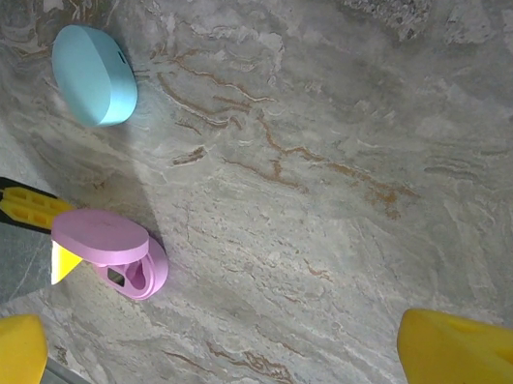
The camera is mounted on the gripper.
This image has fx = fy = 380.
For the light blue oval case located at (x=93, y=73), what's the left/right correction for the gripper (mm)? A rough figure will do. left 68mm
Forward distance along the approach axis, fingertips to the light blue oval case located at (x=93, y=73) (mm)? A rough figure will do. 141mm
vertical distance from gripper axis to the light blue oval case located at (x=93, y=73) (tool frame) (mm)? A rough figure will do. up 41mm
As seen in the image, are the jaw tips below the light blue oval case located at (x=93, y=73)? yes
